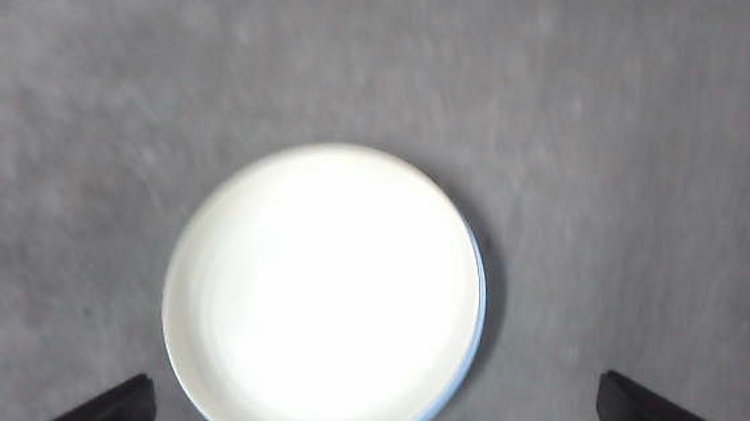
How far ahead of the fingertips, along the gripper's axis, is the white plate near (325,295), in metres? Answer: Looks like 0.261 m.
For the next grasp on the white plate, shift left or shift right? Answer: Left, I think.
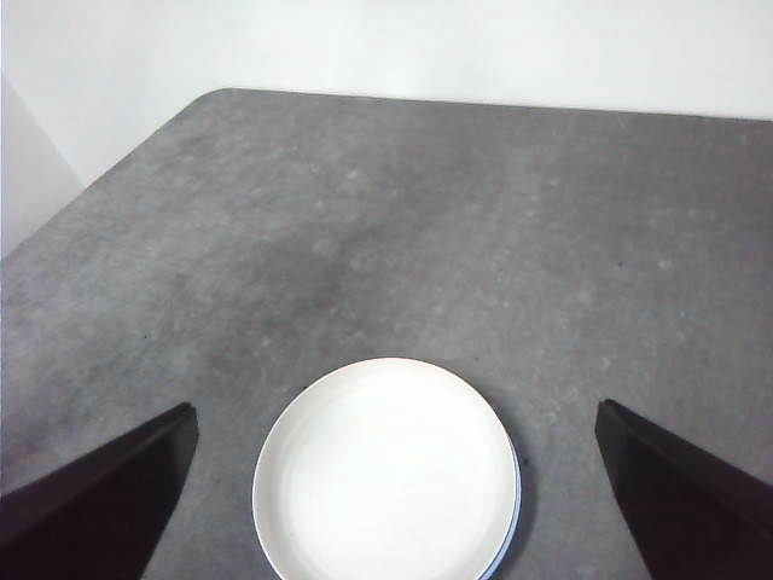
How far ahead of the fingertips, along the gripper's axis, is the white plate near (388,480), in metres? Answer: Looks like 0.251 m.
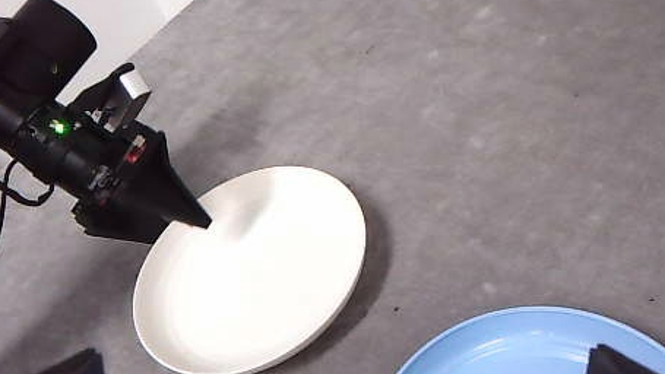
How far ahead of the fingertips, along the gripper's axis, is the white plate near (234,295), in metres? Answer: Looks like 0.368 m.
